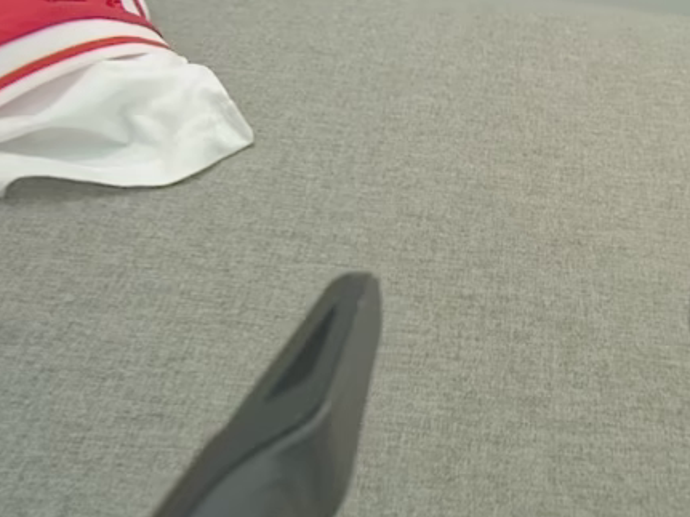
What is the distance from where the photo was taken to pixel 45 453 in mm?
212

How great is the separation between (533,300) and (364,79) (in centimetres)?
14.7

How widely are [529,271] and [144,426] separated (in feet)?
0.399

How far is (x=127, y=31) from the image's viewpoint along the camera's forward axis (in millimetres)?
315

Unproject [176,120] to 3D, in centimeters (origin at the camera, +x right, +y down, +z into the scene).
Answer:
(-5.8, -4.9, 29.4)

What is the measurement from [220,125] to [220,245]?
0.181ft

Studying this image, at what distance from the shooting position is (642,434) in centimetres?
20.3

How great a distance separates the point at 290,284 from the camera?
0.816 ft

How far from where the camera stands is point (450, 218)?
269mm

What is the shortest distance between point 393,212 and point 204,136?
0.241 ft

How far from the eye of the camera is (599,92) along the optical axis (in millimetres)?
336

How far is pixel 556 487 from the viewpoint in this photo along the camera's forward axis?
195 mm

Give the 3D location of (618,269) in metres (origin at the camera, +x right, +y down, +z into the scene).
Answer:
(0.091, 0.004, 0.249)

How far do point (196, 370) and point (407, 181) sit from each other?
10.4cm

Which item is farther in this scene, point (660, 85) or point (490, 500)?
point (660, 85)

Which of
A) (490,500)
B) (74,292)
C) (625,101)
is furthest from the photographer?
(625,101)

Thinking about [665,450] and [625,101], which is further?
[625,101]

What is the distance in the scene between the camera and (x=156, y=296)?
247 millimetres

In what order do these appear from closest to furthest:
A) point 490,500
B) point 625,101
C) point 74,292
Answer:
1. point 490,500
2. point 74,292
3. point 625,101

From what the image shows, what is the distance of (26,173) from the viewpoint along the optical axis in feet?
0.908

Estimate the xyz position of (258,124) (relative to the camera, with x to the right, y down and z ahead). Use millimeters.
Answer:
(-32, -52, 316)

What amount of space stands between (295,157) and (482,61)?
4.51 inches
